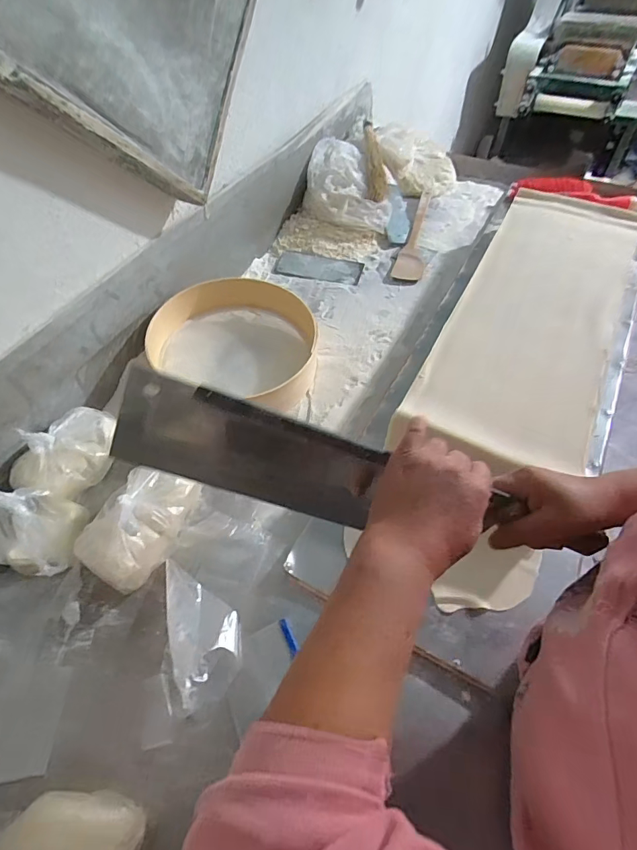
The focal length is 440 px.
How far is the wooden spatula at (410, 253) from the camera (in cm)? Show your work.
Endpoints: (428, 191), (398, 282)
Physical span ≈ 23.4 cm
Span in the image = √((428 − 398)² + (282 − 191)²) = 96 px
Depth = focal length × physical span / span in the image = 440 × 23.4 / 96 = 107.2 cm
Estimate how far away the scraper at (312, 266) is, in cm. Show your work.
Endpoints: (275, 261), (361, 274)
Physical span ≈ 20.3 cm
Span in the image = √((361 − 275)² + (274 − 261)²) = 87 px
Depth = focal length × physical span / span in the image = 440 × 20.3 / 87 = 102.7 cm
